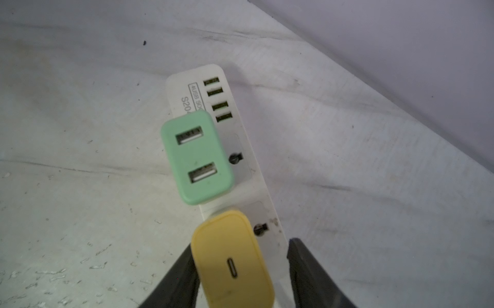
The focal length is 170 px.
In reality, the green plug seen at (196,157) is 25 millimetres wide.
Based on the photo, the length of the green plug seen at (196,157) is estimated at 41 millimetres.
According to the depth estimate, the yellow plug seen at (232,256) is 77 millimetres from the camera.
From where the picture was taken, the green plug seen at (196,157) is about 82 millimetres away.
